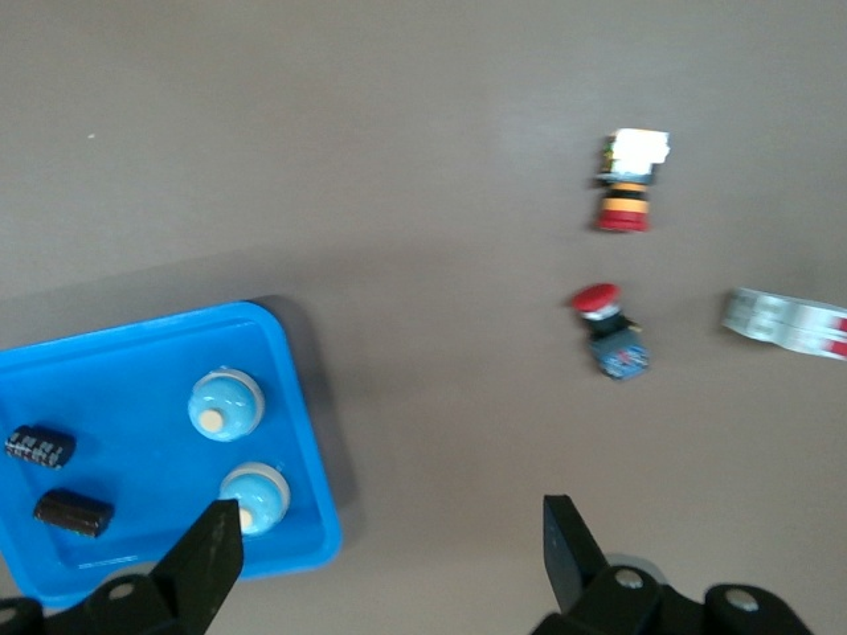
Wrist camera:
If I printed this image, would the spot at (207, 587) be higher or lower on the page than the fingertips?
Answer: lower
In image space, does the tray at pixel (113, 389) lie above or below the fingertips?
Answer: above
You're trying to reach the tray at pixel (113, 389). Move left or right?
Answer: left
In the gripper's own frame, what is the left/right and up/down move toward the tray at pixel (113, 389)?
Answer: left 281 millimetres / down 42 millimetres
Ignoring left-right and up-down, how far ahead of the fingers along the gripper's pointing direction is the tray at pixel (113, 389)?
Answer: 314 millimetres
